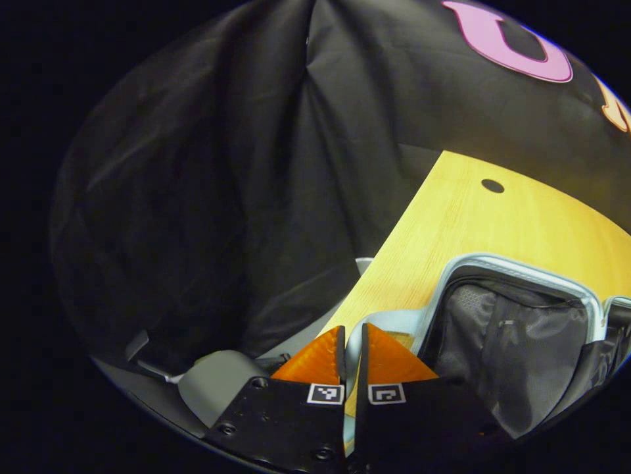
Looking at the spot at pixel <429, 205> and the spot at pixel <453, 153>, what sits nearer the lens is the spot at pixel <429, 205>.
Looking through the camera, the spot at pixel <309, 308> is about 75.1 cm away.
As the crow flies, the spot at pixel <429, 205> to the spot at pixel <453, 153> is 25.8 cm.
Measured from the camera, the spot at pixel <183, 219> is 43.7 cm away.
